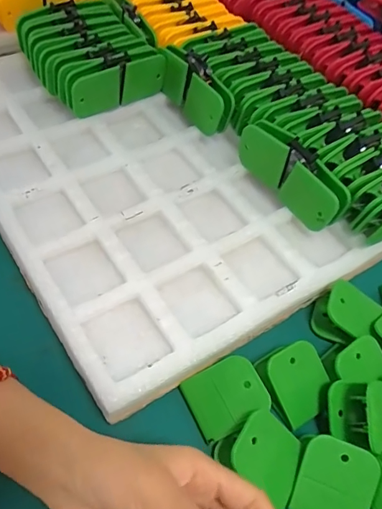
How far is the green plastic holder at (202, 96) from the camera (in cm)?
46.0
